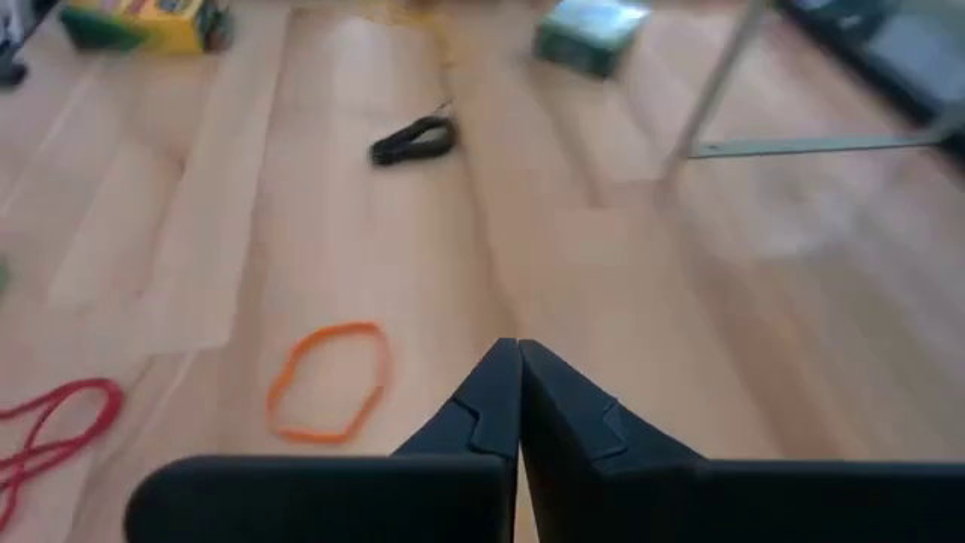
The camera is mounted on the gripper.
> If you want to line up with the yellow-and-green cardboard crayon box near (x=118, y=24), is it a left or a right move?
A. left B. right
A
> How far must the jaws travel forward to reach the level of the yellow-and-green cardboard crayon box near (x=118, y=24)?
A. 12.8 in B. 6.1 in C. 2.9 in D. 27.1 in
A
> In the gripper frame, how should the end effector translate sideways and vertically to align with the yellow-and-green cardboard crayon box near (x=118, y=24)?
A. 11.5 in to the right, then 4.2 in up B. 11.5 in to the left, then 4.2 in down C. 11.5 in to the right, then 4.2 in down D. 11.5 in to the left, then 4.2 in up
D
